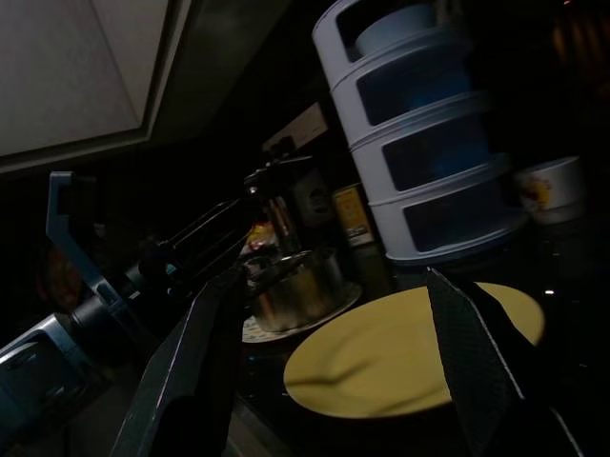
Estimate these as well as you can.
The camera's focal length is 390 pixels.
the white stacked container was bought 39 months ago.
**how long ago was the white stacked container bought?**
it was bought 39 months ago.

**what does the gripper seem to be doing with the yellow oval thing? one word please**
grasping

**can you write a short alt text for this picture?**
a gripper reaches toward a yellow oval item on a dark counter, with a metal pot and a white stacked container behind it.

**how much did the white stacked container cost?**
can't tell from a photo

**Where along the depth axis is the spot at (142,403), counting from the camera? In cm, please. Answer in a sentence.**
The depth of the spot at (142,403) is 6.5 centimeters.

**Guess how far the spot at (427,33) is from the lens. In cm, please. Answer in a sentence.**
The spot at (427,33) sits 54.8 centimeters from the camera.

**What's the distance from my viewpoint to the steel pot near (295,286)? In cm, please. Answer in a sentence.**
The camera depth at the steel pot near (295,286) is 51.1 centimeters.

